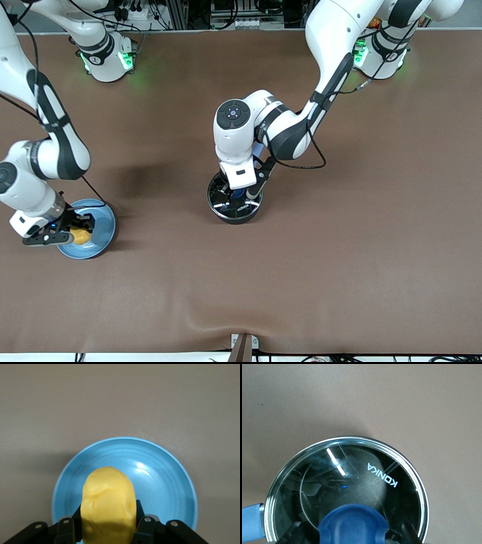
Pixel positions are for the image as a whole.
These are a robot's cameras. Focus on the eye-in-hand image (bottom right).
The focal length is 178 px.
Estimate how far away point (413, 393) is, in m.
0.262
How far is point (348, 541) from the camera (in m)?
0.140
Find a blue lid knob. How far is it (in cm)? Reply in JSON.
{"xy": [353, 538], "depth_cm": 14.0}
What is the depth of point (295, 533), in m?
0.133
